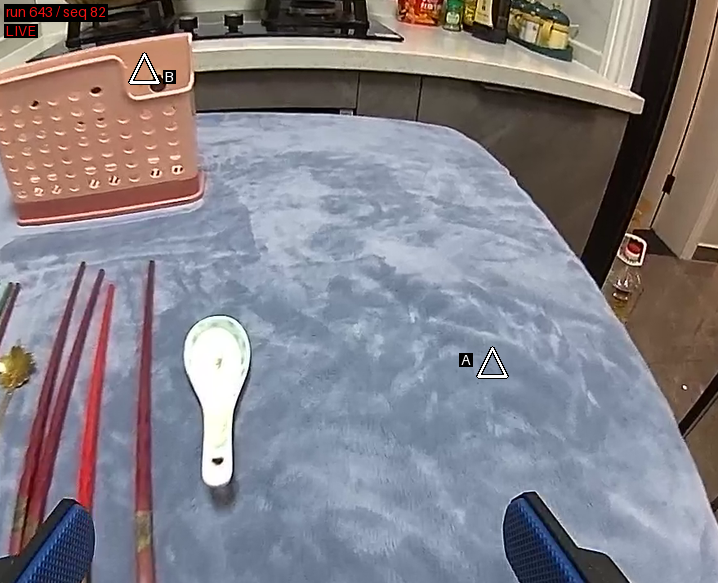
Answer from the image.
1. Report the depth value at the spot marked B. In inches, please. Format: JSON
{"estimate_in": 15.6}
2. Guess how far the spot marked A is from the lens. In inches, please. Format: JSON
{"estimate_in": 11.7}
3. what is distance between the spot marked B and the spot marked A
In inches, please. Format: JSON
{"estimate_in": 14.9}
